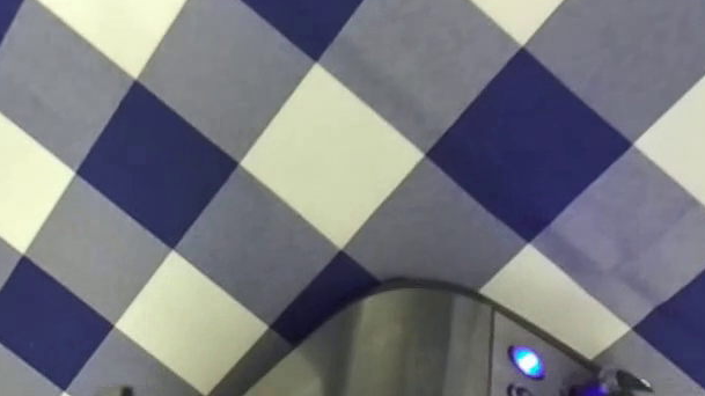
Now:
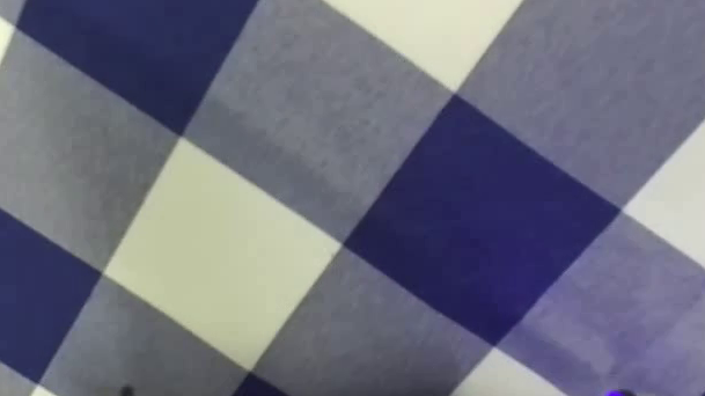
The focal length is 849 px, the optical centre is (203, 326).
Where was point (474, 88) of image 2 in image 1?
[536, 44]
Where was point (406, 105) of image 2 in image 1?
[486, 53]
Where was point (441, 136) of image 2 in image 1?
[508, 77]
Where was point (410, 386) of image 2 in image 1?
[461, 268]
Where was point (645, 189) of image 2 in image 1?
[651, 129]
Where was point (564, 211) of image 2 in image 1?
[590, 142]
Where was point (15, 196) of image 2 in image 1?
[182, 98]
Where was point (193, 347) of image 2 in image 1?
[299, 228]
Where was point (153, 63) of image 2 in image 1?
[304, 5]
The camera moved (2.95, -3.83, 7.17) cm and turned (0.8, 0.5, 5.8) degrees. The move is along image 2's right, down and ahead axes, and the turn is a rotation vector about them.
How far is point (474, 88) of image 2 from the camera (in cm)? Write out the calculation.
Match in image 1: (536, 44)
Lens distortion: small
Without the rotation = (536, 44) rotated by (-0.8, -0.5, -5.8) degrees = (497, 26)
Shift in y = 26 - 88 = -62 px
Pixels from centre = 26 - 326 = -300 px
Depth = (focal length · move down - pixels from centre · move ahead) / shift = (849 · (-3.83) - (-300) · 7.17) / (-62) = (-3251.67 - (-2151)) / (-62) = -1100.67 / (-62) = 17.8 cm
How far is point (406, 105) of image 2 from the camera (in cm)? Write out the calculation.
Match in image 1: (486, 53)
Lens distortion: small
Without the rotation = (486, 53) rotated by (-0.8, -0.5, -5.8) degrees = (448, 40)
Shift in y = 40 - 105 = -65 px
Pixels from centre = 40 - 326 = -286 px
Depth = (focal length · move down - pixels from centre · move ahead) / shift = (849 · (-3.83) - (-286) · 7.17) / (-65) = (-3251.67 - (-2050.62)) / (-65) = -1201.05 / (-65) = 18.5 cm
